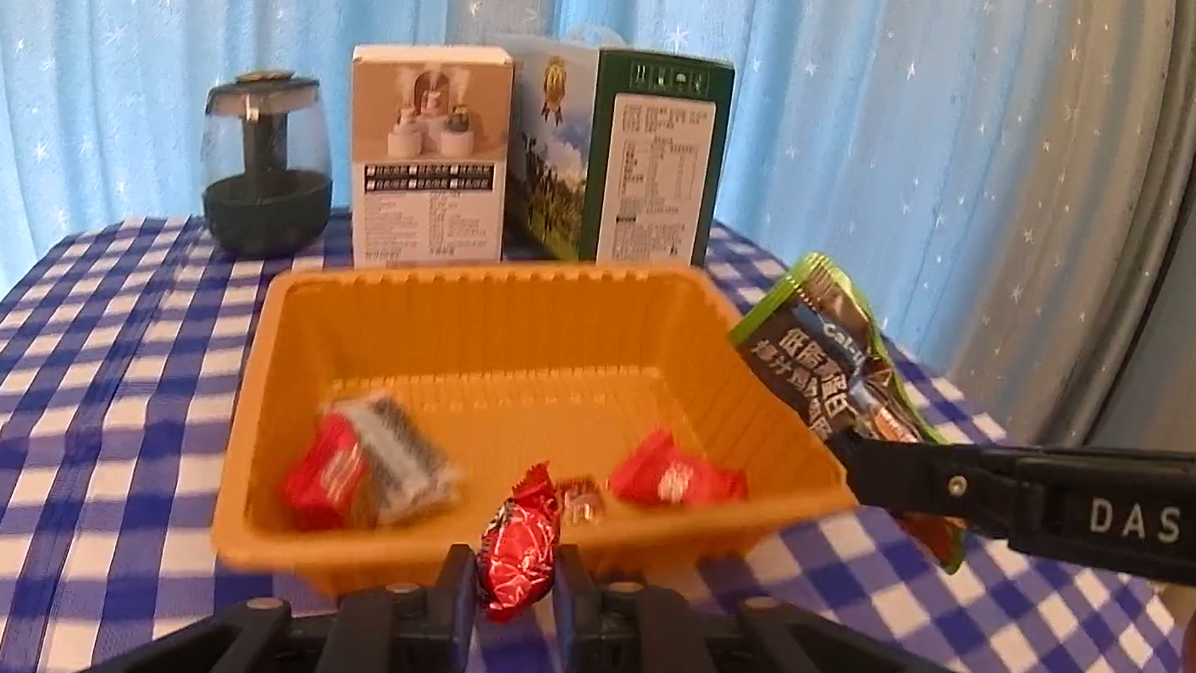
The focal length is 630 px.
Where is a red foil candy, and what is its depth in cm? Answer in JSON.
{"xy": [521, 557], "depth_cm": 14.5}
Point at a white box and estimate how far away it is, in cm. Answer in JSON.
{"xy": [432, 154], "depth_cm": 50.0}
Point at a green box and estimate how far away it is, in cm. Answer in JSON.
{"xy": [655, 158], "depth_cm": 46.8}
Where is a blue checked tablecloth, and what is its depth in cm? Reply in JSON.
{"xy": [70, 379], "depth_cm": 36.2}
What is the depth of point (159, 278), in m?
0.496
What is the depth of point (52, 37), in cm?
61.3
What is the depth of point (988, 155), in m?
0.764
